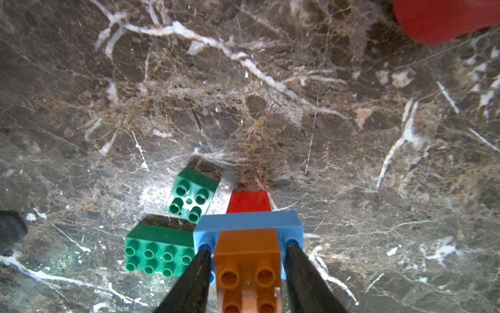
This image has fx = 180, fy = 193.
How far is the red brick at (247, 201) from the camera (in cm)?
14.8
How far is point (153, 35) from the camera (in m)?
0.13
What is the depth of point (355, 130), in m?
0.14
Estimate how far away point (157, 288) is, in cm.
19.0
